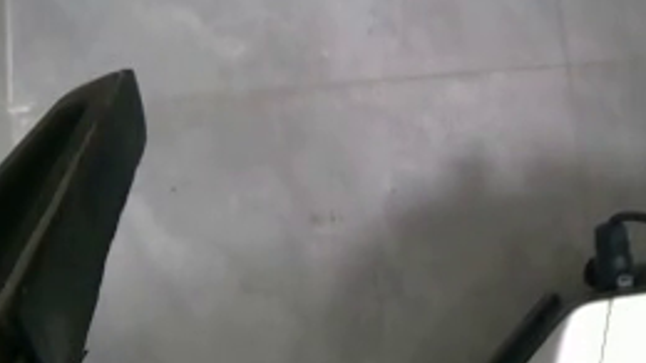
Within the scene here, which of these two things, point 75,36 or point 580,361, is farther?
point 75,36

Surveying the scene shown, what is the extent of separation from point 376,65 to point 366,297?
22.4 centimetres

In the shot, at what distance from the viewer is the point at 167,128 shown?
0.805 meters

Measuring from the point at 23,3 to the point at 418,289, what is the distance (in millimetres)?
478

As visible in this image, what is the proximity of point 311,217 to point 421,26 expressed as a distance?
0.712ft

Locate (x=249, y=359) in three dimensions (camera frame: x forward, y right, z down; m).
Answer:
(0.786, -0.067, 0.166)

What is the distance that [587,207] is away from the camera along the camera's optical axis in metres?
0.774

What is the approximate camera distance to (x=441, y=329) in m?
0.774

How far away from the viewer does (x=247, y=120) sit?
2.633 ft

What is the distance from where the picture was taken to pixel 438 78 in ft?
2.605

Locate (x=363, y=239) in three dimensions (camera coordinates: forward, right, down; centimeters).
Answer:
(78.6, 4.1, 5.5)

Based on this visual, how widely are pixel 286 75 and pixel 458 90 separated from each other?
0.169m

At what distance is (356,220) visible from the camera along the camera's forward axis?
78.8 centimetres

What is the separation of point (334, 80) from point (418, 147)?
0.106 m

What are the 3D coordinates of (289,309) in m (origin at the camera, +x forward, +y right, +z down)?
(0.786, -0.030, 0.120)

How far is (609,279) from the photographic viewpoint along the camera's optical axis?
564mm

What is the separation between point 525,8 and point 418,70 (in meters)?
0.125

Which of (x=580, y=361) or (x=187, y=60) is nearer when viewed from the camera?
(x=580, y=361)

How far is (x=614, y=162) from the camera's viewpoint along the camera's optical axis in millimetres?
776

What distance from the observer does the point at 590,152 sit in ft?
2.553
